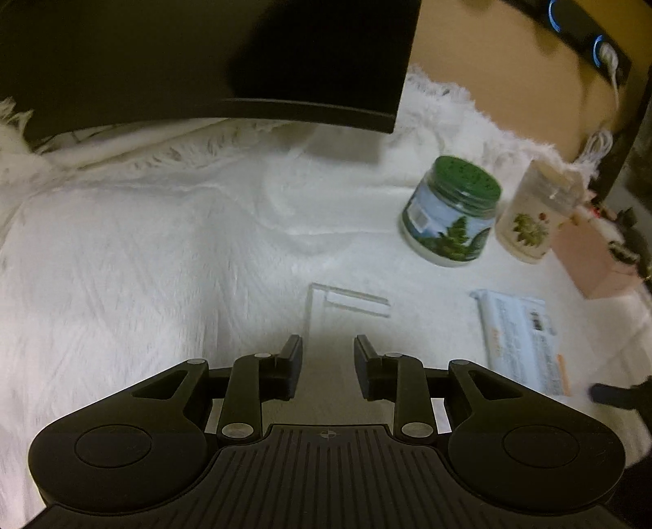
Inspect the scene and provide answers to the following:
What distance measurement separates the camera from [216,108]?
0.710 feet

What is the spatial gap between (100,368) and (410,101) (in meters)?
0.381

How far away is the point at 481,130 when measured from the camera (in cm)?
35.2

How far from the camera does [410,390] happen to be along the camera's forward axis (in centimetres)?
7.7

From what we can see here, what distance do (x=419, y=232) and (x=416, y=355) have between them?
0.108 metres

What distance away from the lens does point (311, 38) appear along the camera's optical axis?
0.187 metres

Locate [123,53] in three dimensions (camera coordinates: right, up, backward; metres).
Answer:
(-0.167, 0.177, -0.160)

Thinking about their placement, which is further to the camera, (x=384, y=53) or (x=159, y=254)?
(x=384, y=53)

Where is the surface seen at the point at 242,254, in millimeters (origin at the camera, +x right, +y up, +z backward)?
(-62, 11, -217)

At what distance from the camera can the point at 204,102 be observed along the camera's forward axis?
210mm

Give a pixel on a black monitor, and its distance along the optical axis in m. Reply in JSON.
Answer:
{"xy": [203, 60], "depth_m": 0.185}

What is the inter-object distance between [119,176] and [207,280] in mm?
161

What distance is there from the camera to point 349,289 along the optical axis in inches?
8.98

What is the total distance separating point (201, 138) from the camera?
262mm

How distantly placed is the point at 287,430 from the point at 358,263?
7.69 inches

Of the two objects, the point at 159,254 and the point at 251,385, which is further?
the point at 159,254

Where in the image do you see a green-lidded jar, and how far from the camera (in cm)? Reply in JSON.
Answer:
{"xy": [452, 214], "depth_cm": 22.8}

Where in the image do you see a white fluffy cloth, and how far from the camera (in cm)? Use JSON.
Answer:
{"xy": [143, 264], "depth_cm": 16.0}

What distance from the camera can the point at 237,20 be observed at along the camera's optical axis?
167 millimetres

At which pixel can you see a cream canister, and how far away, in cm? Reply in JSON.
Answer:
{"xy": [529, 216], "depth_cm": 27.5}

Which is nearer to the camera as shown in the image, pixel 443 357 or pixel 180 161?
pixel 443 357

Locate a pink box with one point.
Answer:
(591, 256)
